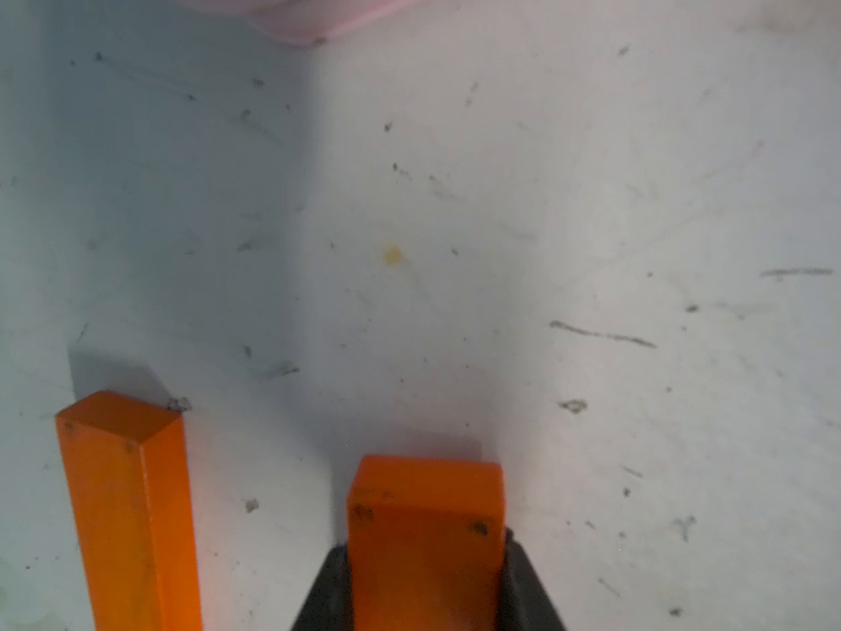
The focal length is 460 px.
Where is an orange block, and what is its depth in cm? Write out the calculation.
Pixel: (425, 508)
Edge pixels: (352, 574), (499, 574)
Apparent size = 499 - 352 = 147 px
Physical size ~ 2.7 cm
Depth = focal length * physical size / apparent size = 460 * 2.7 / 147 = 8.4 cm
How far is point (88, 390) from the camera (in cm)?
13.1
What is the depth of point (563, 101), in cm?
7.4
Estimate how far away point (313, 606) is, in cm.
7.5
